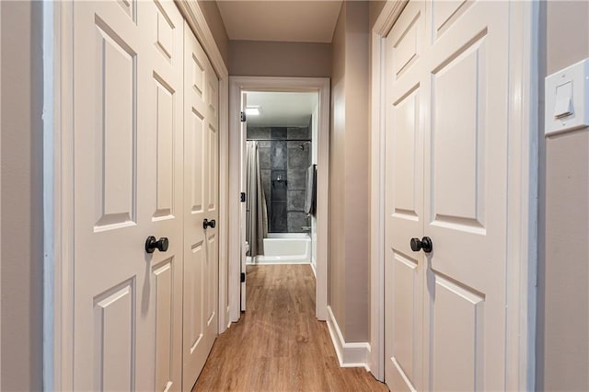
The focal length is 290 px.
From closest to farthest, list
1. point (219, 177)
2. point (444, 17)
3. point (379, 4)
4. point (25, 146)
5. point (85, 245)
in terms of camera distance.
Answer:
point (25, 146), point (85, 245), point (444, 17), point (379, 4), point (219, 177)

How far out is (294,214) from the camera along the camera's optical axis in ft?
18.7

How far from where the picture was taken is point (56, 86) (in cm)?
60

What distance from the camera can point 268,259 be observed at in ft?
15.7

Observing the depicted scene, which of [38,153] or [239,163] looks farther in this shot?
[239,163]

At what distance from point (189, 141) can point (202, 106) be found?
1.15 feet

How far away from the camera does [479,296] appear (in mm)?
826

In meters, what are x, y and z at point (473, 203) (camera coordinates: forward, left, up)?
(0.85, -0.52, -0.02)

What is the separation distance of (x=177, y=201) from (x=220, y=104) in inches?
45.8

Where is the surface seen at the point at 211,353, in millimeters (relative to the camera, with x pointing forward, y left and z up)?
(1917, 547, -1037)

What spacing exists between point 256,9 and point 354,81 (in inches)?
36.0

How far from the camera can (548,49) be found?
598 mm

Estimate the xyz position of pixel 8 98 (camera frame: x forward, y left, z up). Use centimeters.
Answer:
(52, 51, 17)

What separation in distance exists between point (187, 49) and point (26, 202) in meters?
1.20

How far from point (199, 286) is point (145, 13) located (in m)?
1.35

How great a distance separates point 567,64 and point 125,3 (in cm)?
113

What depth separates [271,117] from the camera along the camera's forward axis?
5074 mm

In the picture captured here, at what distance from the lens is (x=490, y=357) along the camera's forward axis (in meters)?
0.78

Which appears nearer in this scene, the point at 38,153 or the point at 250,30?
the point at 38,153

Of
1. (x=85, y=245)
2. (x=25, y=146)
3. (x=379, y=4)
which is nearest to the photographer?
(x=25, y=146)

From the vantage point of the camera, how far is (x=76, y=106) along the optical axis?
66cm

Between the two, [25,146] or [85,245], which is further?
[85,245]

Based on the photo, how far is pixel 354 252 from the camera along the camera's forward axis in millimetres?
1793
